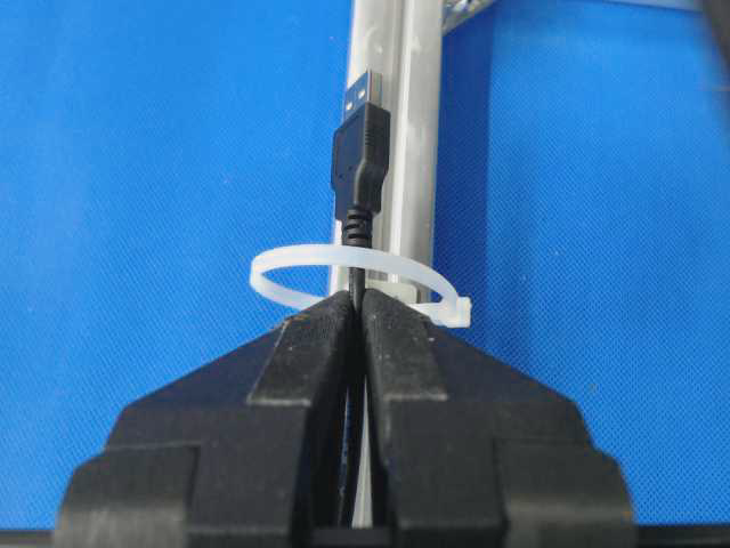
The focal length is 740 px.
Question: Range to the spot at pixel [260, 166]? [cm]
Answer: About 25.5 centimeters

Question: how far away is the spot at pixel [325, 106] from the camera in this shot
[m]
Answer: About 0.265 meters

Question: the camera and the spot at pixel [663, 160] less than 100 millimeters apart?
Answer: No

